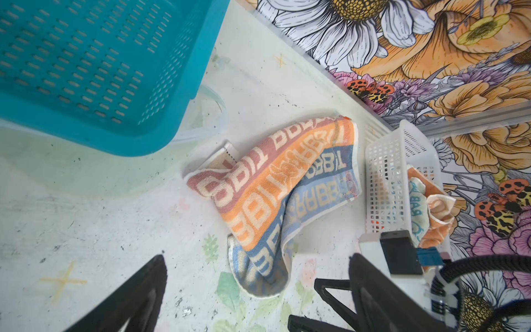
To extend this photo's scene beyond the yellow cross near (63, 280), continuing away from the gripper, should I add canvas on the left or right edge? Left
Would at least one of these be false in the camera view: 'the yellow cross near (63, 280) is left of the gripper', 'the gripper is right of the yellow cross near (63, 280)'? No
